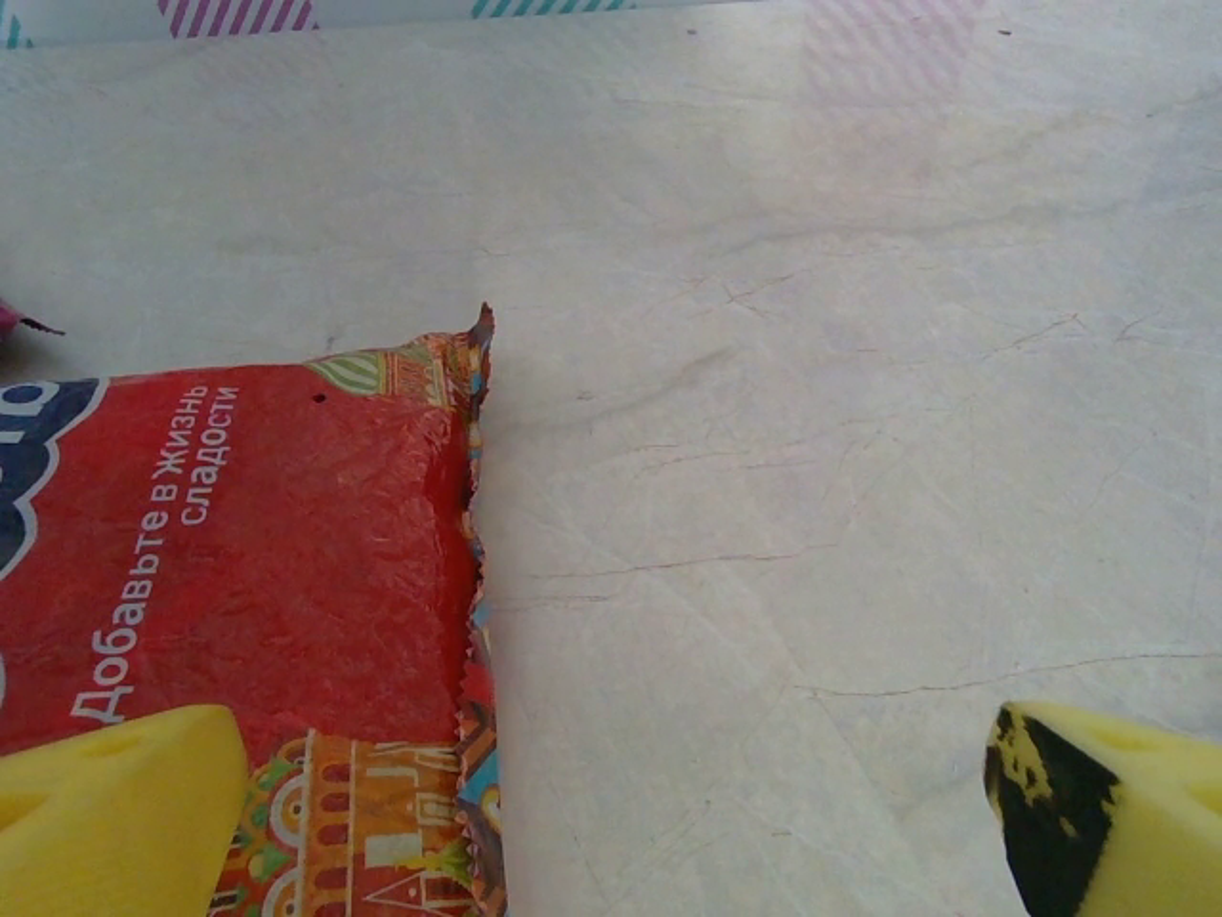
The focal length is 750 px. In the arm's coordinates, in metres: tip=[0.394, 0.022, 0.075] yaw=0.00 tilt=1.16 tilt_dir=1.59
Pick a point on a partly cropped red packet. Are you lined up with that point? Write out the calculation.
Partly cropped red packet: pixel (243, 539)
Going straight down, the gripper lands at: (635, 859)
Gap right in the image ≈ -0.069 m
Gap up in the image ≈ 0.045 m
Image right, in the arm's axes = (cos(yaw), sin(yaw)) = (cos(0.00), sin(0.00)) = (1.000, 0.000)
Image up, in the arm's axes = (-sin(yaw), cos(yaw)) = (0.000, 1.000)
Move = gap right · image right + gap up · image up = -0.069 · (1.000, 0.000) + 0.045 · (0.000, 1.000) = (-0.069, 0.045) m
Target = tip + move = (0.394, 0.022) + (-0.069, 0.045) = (0.325, 0.067) m
Length of the move = √((-0.069)² + 0.045²) = 0.082 m
Lined up (within 0.02 m)? 0.082 ≥ 0.02, so no
